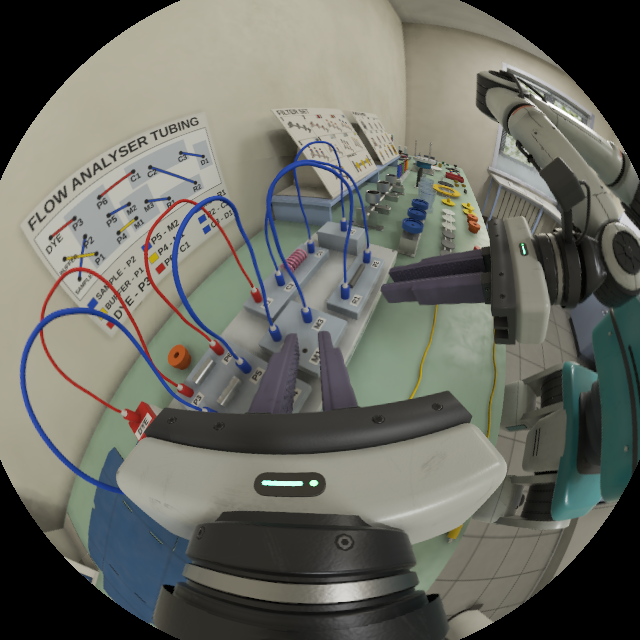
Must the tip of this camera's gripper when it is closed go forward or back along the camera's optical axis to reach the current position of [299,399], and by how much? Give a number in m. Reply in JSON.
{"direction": "forward", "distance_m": 0.025}

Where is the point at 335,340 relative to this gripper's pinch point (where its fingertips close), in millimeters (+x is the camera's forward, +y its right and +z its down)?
(68, 31, 4)

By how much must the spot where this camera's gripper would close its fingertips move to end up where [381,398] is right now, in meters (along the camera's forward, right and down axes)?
(0.061, 0.096, 0.085)

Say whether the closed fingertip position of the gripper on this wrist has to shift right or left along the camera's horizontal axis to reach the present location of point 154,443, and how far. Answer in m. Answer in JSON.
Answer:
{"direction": "left", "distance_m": 0.049}

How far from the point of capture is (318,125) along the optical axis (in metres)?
0.44

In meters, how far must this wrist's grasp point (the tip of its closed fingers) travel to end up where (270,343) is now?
0.09

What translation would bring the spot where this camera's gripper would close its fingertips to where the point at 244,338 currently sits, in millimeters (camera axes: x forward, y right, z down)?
(104, -106, 5)

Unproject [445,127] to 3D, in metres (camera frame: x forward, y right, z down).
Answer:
(1.411, 1.486, -2.279)

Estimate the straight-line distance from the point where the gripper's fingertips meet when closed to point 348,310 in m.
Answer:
0.12

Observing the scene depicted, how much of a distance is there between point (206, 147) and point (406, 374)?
1.950 feet

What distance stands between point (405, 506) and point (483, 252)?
0.706 ft

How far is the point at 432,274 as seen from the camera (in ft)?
0.69

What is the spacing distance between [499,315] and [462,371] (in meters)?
0.21

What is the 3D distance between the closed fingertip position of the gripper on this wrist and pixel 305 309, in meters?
0.08

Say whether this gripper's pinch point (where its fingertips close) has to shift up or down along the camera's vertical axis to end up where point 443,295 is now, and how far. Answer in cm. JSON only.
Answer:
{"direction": "up", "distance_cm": 4.7}

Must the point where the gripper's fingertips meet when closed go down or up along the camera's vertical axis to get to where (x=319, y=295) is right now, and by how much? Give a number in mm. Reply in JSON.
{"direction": "up", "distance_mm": 64}

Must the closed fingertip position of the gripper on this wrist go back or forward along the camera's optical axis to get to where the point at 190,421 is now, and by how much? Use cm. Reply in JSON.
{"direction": "back", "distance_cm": 14.0}

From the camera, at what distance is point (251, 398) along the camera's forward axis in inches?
9.26

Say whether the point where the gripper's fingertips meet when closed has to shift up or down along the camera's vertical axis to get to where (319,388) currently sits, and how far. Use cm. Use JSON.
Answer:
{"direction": "down", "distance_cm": 6.3}

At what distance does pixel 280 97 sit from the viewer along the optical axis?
1.206ft
